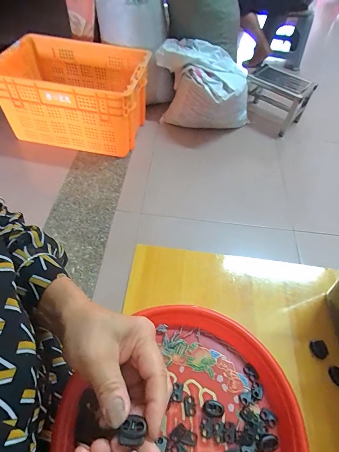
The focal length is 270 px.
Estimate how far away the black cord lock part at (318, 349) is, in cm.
33.9
